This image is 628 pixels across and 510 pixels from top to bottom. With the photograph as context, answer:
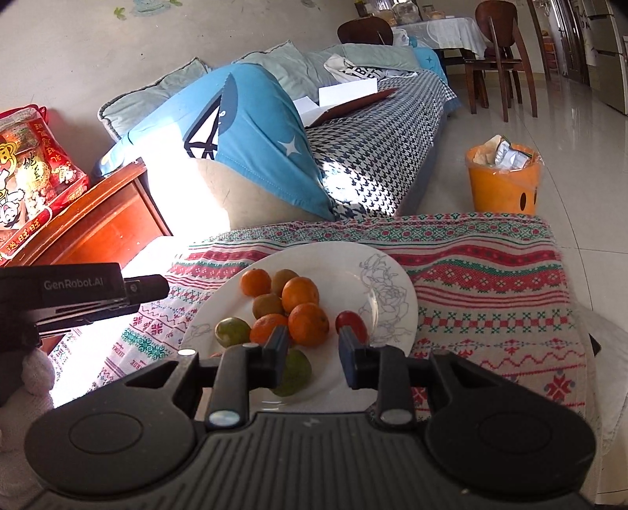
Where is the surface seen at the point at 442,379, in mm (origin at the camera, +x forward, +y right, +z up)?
(69, 36, -32)

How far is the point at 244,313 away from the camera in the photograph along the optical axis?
0.873 ft

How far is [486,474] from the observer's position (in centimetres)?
3.4

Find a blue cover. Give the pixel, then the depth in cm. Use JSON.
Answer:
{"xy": [254, 129], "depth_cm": 30.6}

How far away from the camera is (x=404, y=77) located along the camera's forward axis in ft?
4.148

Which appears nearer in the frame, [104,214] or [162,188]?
[104,214]

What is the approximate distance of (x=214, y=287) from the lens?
32.7 cm

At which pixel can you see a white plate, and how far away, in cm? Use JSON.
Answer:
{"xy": [337, 258], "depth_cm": 27.5}

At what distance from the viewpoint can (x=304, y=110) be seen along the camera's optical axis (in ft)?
3.199

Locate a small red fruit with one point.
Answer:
(351, 321)

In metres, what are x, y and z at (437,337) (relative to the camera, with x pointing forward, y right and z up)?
(0.181, 0.086, -0.050)

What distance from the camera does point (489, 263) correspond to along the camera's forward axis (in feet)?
0.679

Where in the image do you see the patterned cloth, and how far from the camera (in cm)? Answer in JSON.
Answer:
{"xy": [478, 281], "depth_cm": 20.1}

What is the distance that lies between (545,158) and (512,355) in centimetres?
135.3

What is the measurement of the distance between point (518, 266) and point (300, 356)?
0.186m

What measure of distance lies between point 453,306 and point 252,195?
0.281 m

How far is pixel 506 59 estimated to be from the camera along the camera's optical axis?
3.914ft

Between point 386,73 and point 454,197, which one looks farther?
point 386,73

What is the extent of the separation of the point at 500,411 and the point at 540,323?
5.68 inches

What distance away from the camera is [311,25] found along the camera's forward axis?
1.419 meters

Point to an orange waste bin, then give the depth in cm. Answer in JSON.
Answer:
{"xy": [505, 188], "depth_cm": 51.0}

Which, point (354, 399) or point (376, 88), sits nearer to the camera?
point (354, 399)
